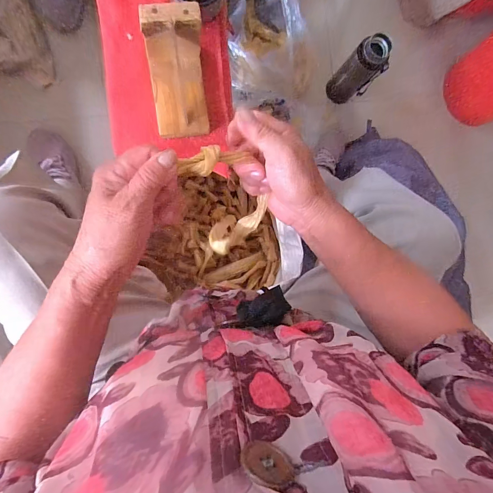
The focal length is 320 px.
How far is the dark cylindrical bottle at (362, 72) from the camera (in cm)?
73.8
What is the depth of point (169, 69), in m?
0.310
